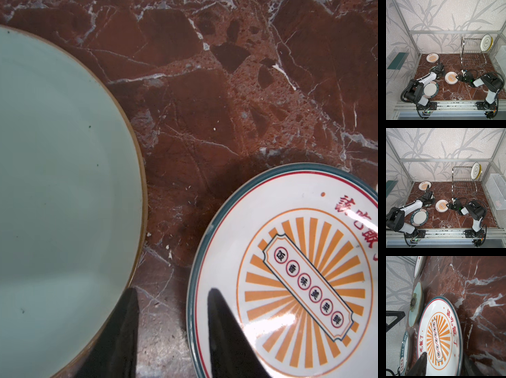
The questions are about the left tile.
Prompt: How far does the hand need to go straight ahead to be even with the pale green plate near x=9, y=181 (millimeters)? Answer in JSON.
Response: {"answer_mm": 61}

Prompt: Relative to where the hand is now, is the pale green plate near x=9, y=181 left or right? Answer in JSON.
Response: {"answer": "left"}

